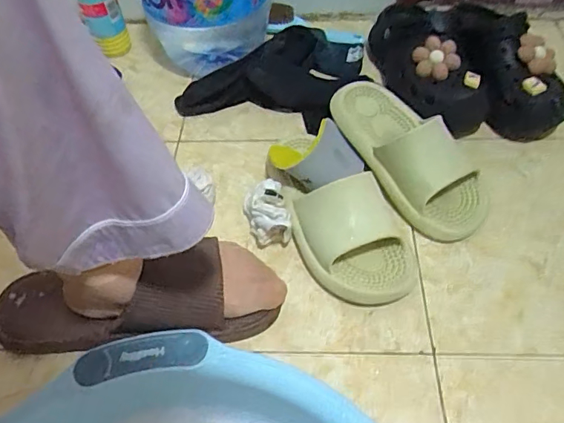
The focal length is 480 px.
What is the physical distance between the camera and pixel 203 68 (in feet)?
2.608

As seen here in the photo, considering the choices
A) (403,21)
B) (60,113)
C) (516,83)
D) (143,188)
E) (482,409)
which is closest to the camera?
(60,113)

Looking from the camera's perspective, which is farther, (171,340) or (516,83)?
(516,83)

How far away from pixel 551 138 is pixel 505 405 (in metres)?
0.357

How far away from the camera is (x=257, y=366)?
13.25 inches

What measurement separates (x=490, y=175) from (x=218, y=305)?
14.57 inches

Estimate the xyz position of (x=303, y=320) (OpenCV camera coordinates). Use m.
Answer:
(0.022, 0.114, 0.499)

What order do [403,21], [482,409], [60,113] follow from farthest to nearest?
[403,21]
[482,409]
[60,113]

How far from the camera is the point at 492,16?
1.983ft

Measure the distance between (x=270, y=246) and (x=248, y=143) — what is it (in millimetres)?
175

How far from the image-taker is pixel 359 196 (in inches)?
19.04

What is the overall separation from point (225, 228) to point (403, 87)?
313 mm

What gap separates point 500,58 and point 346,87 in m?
0.193

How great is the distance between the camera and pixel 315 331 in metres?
0.491

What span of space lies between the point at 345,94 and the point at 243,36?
11.04 inches

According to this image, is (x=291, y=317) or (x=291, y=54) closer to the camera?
(x=291, y=317)

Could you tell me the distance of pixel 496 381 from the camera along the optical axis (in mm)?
451

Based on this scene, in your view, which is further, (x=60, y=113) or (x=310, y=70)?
(x=310, y=70)

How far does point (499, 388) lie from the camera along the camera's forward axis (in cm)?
44.6

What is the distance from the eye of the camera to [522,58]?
603 millimetres

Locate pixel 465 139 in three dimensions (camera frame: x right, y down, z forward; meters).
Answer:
(0.244, -0.095, 0.633)

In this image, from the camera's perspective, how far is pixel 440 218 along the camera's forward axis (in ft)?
1.788

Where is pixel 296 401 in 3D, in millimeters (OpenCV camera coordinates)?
(10, 131, 328)
